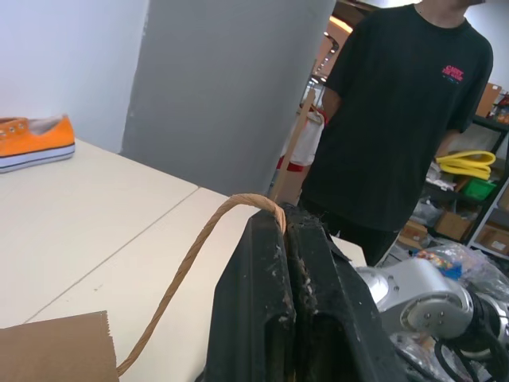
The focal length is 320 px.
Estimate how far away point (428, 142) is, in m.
0.90
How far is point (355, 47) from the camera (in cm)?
88.0
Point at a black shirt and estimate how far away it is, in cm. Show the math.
Position in the image: (397, 120)
Endpoints: (344, 217), (434, 25)
Apparent span = sqrt((434 - 344)**2 + (217 - 25)**2) = 212 px
Physical span ~ 58.4 cm
Depth = focal length * physical span / apparent span = 320 * 58.4 / 212 = 88.2 cm
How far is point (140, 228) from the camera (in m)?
0.48
